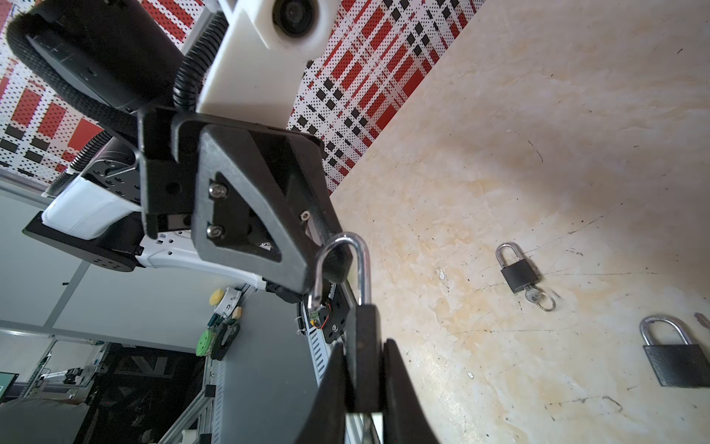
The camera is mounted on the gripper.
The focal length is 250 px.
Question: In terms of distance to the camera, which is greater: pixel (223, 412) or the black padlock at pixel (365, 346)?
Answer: Pixel (223, 412).

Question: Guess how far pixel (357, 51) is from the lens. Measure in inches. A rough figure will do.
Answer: 25 inches.

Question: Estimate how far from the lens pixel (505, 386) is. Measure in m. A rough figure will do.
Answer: 0.27 meters.

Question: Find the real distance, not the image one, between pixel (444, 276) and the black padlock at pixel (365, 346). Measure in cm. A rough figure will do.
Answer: 33 centimeters.

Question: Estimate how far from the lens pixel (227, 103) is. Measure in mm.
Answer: 131 millimeters.

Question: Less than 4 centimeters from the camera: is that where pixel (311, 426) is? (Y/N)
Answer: N.

